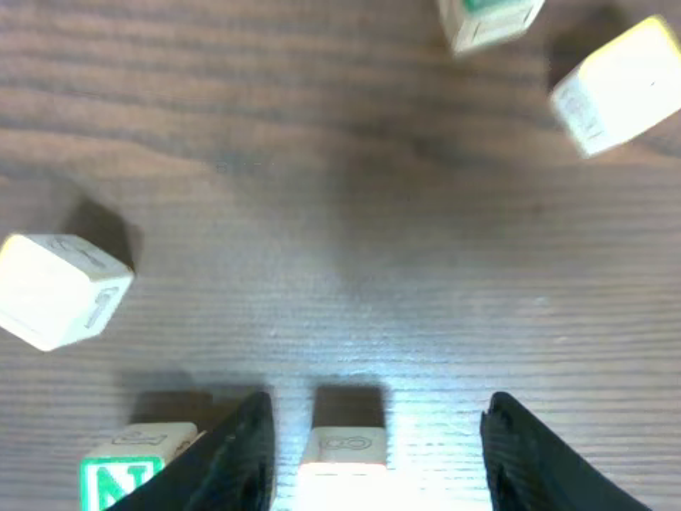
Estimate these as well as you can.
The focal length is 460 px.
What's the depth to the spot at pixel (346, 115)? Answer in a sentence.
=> The distance from the camera to the spot at pixel (346, 115) is 18.2 centimeters.
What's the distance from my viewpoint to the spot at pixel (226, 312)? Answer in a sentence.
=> The spot at pixel (226, 312) lies at roughly 18.8 centimeters from the camera.
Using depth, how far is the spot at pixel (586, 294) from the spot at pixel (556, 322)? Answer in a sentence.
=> The spot at pixel (586, 294) and the spot at pixel (556, 322) sit about 1.6 centimeters from each other.
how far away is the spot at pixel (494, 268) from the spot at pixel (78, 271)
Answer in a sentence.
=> The spot at pixel (78, 271) and the spot at pixel (494, 268) are 15.0 centimeters apart.
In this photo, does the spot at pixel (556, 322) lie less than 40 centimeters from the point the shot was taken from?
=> Yes
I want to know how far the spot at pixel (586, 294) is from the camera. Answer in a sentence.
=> The camera sees the spot at pixel (586, 294) at a depth of 17.5 centimeters.
